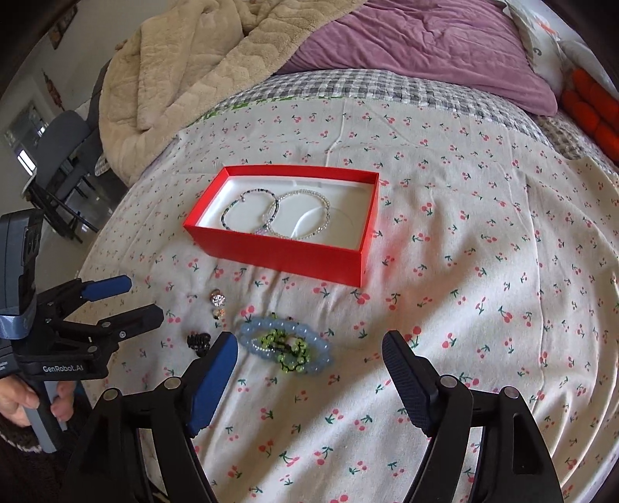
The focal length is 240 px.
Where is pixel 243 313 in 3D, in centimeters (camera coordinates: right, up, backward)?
(-6.3, -3.8, -21.6)

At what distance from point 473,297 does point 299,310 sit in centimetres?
15.1

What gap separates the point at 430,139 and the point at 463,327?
0.278m

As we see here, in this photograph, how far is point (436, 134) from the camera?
28.1 cm

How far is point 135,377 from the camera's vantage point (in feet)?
0.634

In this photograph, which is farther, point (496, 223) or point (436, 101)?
point (436, 101)

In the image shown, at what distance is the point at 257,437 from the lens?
15.6cm

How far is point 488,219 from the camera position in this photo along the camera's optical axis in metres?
0.209

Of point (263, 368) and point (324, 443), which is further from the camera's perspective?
point (263, 368)

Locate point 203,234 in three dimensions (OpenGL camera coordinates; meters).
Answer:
(-0.104, 0.037, -0.215)

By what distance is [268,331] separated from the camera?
20.3 cm

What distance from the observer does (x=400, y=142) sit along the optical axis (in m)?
0.295

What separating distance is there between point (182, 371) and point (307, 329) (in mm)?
133

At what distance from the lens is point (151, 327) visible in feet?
0.470

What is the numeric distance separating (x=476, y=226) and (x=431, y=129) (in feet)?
0.608

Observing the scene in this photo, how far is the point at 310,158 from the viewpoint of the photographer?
297mm

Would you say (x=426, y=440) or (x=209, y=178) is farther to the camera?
(x=209, y=178)

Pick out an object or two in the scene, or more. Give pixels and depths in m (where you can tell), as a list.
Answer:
- clear-beaded bracelet (325, 201)
- red box (279, 252): 0.198 m
- purple duvet (406, 42)
- grey chair (58, 147)
- dark-beaded bracelet (226, 216)
- beige blanket (185, 65)
